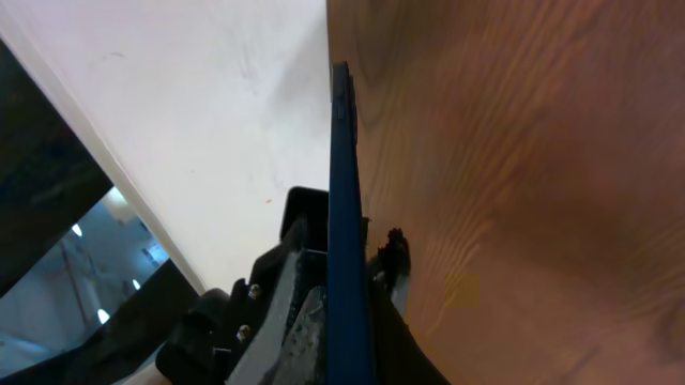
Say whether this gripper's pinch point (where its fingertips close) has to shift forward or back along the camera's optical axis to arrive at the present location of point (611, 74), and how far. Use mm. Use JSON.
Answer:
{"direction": "forward", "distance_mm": 188}

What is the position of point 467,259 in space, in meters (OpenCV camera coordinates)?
(0.209, 0.111, 0.566)

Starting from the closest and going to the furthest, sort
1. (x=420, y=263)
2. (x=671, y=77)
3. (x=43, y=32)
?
(x=671, y=77), (x=43, y=32), (x=420, y=263)

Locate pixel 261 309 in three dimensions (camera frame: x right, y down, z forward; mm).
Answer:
(-37, 57, 167)

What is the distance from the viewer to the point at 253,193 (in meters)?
0.65

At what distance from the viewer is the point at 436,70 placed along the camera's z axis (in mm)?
421

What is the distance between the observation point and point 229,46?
1.496 feet

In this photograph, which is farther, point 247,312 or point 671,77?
point 671,77

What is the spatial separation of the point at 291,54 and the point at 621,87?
1.341 ft

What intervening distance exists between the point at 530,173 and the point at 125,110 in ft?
1.57

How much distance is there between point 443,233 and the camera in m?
0.58

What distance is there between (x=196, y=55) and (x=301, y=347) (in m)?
0.45

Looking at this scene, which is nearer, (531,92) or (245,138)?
(531,92)

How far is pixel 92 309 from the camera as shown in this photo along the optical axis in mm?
2506

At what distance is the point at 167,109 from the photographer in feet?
1.47

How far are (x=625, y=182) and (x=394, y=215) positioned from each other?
399 mm

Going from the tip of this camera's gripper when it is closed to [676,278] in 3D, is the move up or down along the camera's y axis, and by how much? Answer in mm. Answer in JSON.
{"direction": "down", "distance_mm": 47}

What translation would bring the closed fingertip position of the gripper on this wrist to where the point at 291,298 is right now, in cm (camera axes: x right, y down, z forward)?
(-1.8, 0.6, 3.8)

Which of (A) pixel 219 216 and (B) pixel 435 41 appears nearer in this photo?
(B) pixel 435 41

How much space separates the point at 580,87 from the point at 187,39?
42.3 centimetres

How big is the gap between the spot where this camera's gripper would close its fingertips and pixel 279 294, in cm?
4.5

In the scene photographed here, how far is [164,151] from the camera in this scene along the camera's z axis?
1.567 feet

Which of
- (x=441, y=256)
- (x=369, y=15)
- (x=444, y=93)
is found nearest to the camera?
(x=444, y=93)

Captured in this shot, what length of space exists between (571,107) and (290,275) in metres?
0.32

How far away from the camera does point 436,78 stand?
428 millimetres

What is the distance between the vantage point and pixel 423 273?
708 mm

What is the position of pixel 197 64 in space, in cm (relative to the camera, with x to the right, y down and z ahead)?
(-18.1, -16.2, 44.2)
